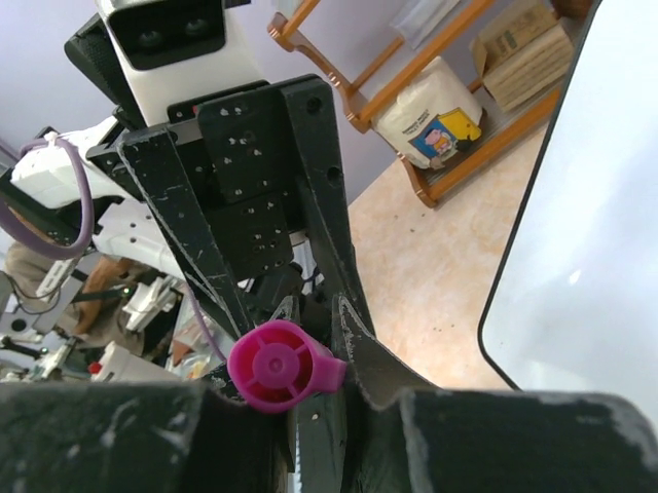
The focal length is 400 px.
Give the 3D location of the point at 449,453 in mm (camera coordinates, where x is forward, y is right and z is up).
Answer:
(31, 9, -16)

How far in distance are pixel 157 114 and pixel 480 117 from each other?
1.562ft

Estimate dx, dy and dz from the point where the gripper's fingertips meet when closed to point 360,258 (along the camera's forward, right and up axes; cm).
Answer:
(49.4, 5.4, 0.7)

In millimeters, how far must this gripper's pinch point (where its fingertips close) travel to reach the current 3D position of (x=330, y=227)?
46

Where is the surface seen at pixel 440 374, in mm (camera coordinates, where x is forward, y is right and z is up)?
(410, 114, -127)

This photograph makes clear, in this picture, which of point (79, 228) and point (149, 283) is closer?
point (79, 228)

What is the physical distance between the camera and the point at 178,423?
0.033 meters

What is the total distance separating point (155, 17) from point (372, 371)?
5.64 inches

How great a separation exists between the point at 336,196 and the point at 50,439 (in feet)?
0.532

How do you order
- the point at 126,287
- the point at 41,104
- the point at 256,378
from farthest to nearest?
the point at 126,287 → the point at 41,104 → the point at 256,378

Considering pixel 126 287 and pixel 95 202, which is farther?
pixel 126 287

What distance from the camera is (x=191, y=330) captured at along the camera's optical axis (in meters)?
0.937

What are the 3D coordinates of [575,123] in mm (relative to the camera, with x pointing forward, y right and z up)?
(280, 173, 89)

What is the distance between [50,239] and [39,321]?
0.375 metres

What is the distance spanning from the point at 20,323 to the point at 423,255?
0.710 m

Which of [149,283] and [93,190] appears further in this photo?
[149,283]

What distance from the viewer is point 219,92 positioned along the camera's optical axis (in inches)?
6.91

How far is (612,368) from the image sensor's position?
245 mm

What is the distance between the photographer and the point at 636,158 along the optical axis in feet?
0.781

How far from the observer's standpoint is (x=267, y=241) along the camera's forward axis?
8.50 inches

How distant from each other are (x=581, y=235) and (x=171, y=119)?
263 mm

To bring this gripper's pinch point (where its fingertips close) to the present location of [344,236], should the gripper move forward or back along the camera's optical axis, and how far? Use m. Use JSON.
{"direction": "forward", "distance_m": 0.036}

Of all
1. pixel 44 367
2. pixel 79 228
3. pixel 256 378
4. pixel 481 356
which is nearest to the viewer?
pixel 256 378

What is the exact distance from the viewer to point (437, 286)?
483 millimetres

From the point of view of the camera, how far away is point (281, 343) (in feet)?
0.252

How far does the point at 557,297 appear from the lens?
11.26 inches

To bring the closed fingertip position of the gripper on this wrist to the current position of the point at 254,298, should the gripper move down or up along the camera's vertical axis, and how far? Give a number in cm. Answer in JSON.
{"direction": "down", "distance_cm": 4.0}
